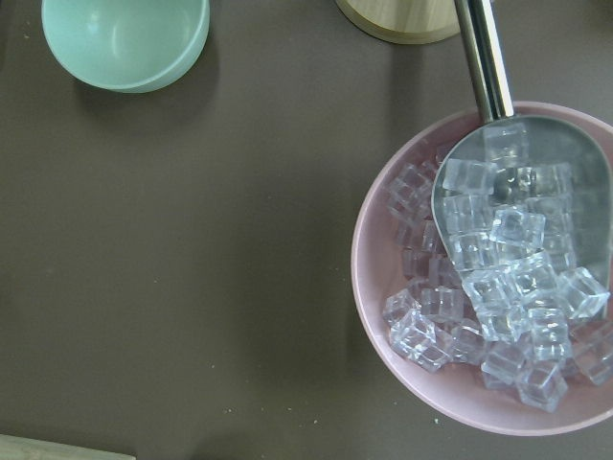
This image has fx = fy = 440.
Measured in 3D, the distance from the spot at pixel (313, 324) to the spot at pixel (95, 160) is 9.6 inches.
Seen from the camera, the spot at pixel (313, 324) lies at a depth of 14.7 inches.
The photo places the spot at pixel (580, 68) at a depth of 14.2 inches.
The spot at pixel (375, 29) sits 14.7 inches from the camera.
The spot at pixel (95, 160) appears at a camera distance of 15.8 inches.
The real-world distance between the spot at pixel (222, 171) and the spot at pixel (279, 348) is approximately 6.3 inches.
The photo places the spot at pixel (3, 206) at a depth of 16.1 inches.
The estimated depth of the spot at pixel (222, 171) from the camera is 15.3 inches.
